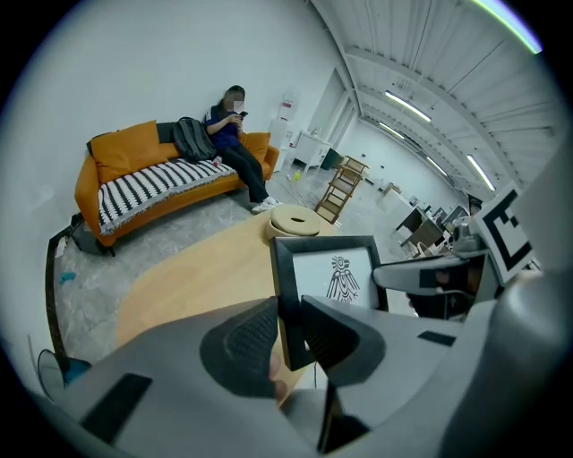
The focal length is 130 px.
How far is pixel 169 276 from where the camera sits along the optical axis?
0.297 m

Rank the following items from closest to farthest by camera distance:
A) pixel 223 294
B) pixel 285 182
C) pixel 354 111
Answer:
pixel 223 294, pixel 285 182, pixel 354 111

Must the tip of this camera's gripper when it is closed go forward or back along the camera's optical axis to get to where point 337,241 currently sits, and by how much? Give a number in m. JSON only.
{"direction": "forward", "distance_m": 0.035}

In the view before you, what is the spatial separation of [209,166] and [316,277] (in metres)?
1.184

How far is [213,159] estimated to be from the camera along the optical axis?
41.11 inches

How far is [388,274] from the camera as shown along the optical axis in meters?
0.132

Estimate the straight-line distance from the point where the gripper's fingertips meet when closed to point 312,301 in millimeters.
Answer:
17

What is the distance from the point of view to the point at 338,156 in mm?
3395

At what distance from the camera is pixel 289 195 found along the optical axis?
1847 millimetres

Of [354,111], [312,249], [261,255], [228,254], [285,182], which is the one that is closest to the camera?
[312,249]

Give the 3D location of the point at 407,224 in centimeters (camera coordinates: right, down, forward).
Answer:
(262.2, -12.3, 237.2)

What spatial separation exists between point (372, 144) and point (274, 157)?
518.0 cm

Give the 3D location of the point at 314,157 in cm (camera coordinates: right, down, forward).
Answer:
(61.1, -161.8, 276.0)

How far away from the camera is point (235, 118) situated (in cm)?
101.6

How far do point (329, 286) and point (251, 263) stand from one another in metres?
0.348

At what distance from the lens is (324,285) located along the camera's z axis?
12.6cm

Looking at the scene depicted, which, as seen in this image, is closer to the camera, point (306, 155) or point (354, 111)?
point (306, 155)

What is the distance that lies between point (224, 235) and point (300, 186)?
1.956 meters

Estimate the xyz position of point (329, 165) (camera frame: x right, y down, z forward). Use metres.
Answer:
(1.229, -1.891, 3.575)

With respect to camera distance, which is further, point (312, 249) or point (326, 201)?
point (326, 201)

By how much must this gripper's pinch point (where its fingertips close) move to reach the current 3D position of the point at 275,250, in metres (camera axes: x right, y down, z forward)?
(-0.018, -0.036, 0.006)

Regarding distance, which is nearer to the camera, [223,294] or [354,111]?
[223,294]

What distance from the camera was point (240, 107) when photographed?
114.4cm

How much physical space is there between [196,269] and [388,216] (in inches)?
161.36

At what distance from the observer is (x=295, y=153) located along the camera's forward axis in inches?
107.99

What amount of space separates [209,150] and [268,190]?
873 millimetres

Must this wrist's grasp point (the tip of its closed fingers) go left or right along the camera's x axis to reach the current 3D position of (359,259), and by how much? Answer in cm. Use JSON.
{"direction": "right", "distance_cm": 8.0}
